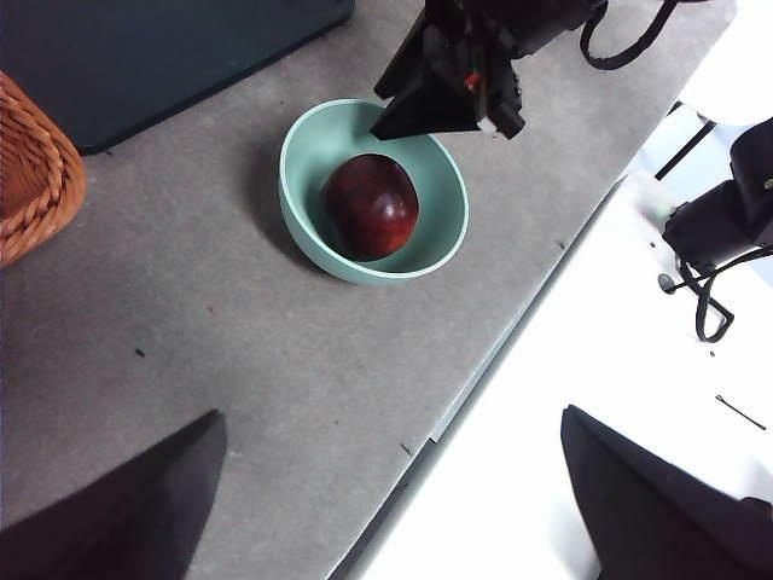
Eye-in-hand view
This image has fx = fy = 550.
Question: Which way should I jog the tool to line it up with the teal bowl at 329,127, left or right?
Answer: Left

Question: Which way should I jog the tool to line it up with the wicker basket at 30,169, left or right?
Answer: Left

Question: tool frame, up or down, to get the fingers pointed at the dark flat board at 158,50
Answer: Up

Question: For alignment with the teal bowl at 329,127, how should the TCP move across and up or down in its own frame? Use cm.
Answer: Left 4.3 centimeters; up 4.6 centimeters

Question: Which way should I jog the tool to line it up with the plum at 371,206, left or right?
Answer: Left

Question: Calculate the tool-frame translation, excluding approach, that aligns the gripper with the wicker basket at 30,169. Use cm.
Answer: Left 16.8 centimeters; up 3.5 centimeters

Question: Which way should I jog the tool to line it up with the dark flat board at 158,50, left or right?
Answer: Left

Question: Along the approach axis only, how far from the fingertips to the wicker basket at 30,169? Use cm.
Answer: ~15.0 centimeters

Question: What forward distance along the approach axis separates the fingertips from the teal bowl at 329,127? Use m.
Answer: ~0.255 meters

